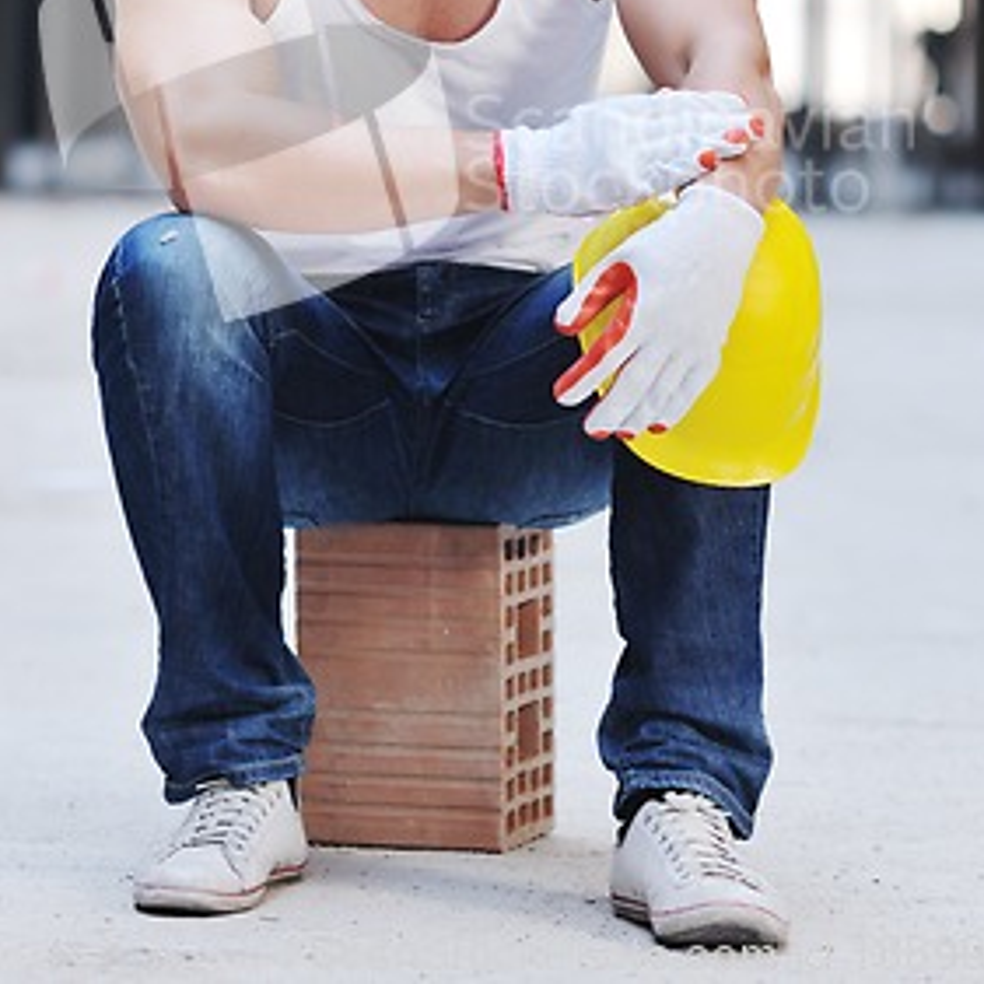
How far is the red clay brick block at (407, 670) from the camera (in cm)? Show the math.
Endpoints: (424, 525), (424, 850)
Real size ≈ 35.1 cm
Size in the image = 850 - 525 = 325 px
Focal length ≈ 3110 px
Depth = focal length · real size / size in the image = 3110 · 35.1 / 325 = 335.9 cm
